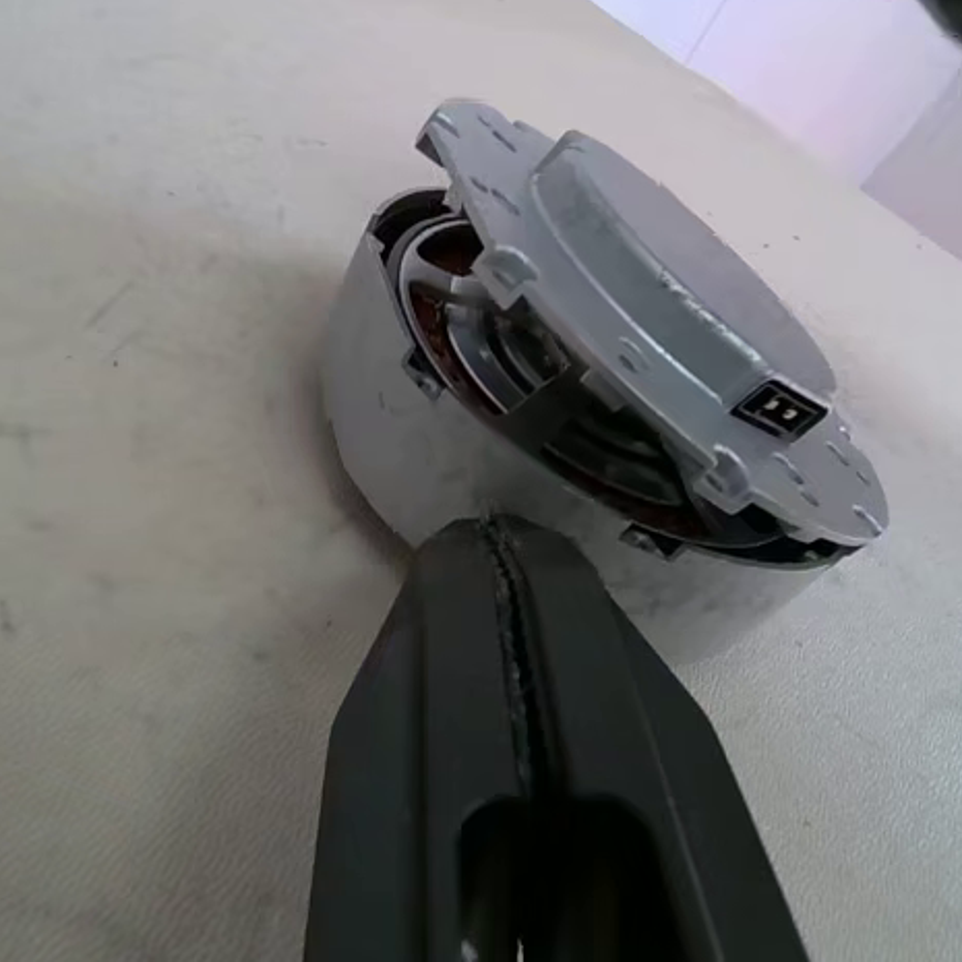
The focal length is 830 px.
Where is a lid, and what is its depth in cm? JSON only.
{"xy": [663, 319], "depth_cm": 10.3}
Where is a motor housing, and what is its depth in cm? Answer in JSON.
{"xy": [389, 414], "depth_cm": 10.8}
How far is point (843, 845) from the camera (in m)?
0.114
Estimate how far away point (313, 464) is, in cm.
12.9
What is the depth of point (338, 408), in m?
0.119
